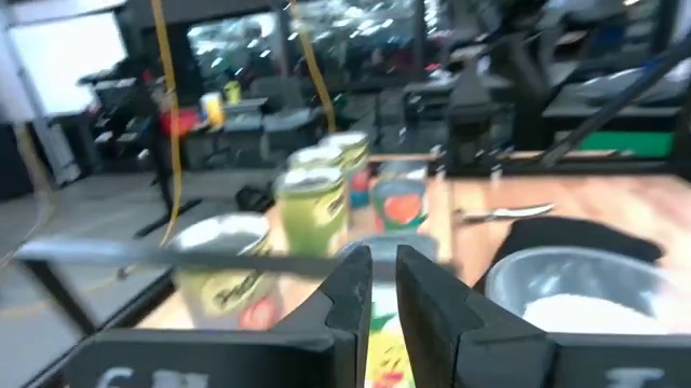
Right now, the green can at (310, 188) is two hundred fifteen millimetres from the gripper tips.
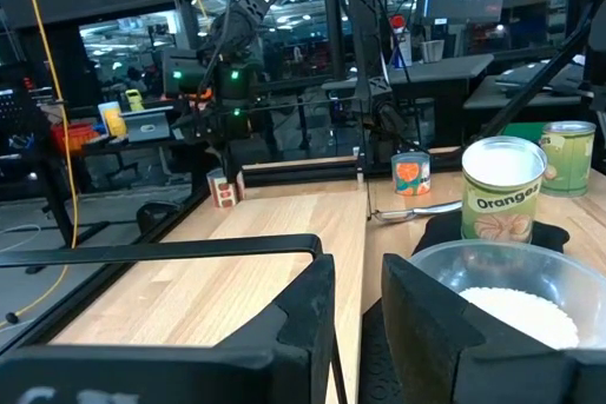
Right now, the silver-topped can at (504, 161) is two hundred seventy-four millimetres from the gripper tips.
